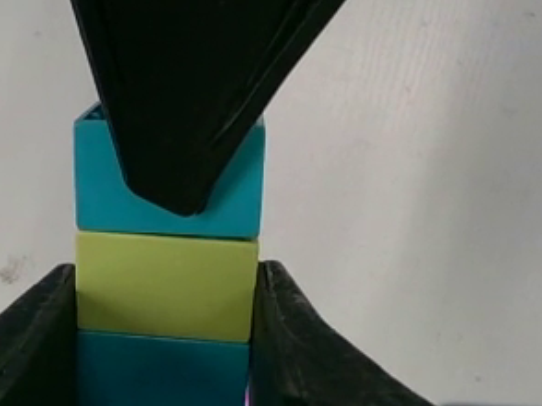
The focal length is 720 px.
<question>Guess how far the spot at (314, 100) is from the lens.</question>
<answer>Maybe 38.3 centimeters.</answer>
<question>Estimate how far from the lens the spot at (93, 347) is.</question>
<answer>12.7 centimeters.</answer>
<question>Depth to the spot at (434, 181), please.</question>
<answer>Approximately 36.7 centimeters.</answer>
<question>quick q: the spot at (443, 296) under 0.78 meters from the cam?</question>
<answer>yes</answer>
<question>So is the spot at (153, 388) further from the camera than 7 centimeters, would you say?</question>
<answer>yes</answer>
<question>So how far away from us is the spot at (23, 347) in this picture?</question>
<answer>Approximately 9.5 centimeters.</answer>
